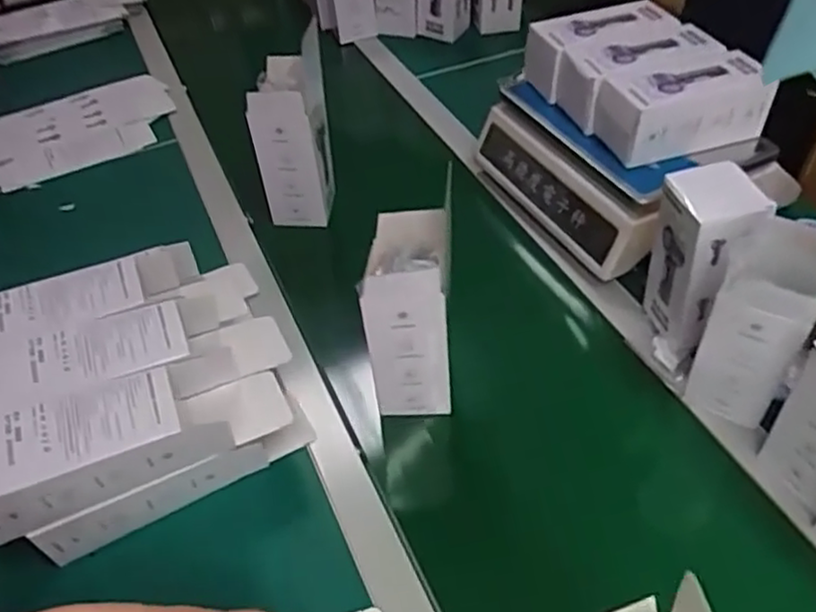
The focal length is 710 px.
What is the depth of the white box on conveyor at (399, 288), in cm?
65.3
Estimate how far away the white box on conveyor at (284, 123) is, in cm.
87.1
